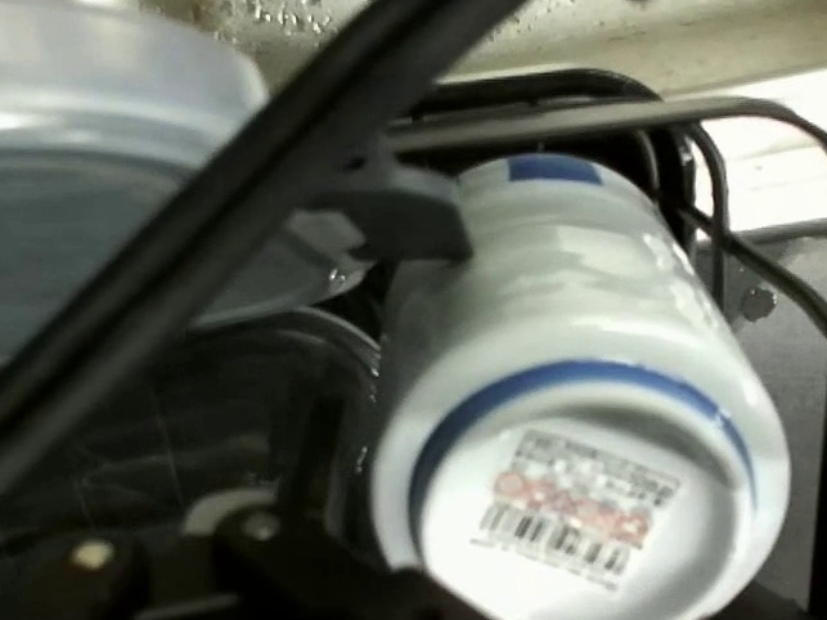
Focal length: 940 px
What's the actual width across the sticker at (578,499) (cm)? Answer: 2.8
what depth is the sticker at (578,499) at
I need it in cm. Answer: 15.5
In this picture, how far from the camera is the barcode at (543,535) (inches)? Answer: 6.2
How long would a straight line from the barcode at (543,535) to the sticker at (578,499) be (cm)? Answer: 0.9
